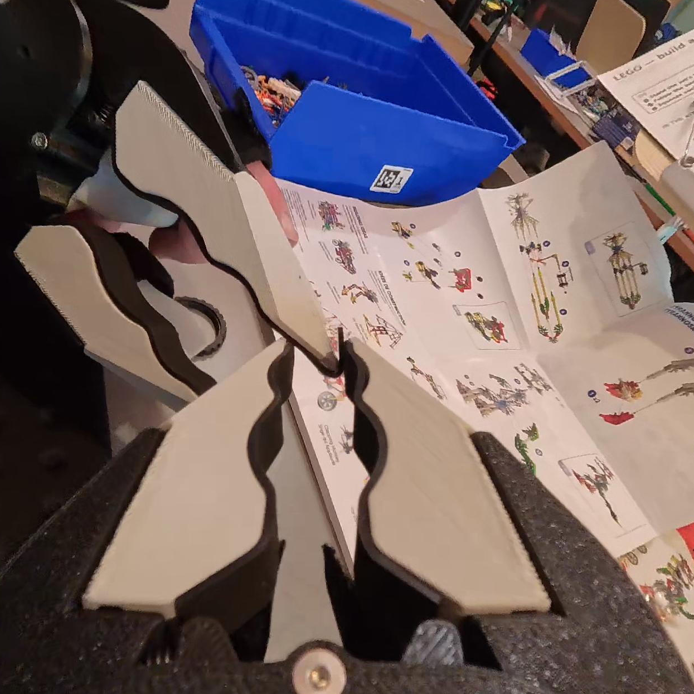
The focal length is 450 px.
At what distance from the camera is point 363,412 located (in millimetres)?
101

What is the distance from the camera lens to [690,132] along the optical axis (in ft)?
1.467

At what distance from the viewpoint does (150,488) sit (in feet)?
0.250

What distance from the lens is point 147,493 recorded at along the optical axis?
0.075m

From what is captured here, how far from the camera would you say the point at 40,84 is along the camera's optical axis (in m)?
0.140

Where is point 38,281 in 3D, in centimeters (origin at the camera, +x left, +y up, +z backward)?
(10.5, 2.1, -14.8)

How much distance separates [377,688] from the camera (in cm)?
4.7

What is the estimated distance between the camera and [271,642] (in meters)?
0.199

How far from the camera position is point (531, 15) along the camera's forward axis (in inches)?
115.96

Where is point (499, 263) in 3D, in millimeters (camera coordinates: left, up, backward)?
(-155, 81, -490)

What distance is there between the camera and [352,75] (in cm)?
59.1

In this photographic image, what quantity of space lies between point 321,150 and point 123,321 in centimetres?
31.3

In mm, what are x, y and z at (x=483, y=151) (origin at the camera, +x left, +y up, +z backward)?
(-139, 198, -503)

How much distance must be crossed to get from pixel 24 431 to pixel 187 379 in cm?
10.6
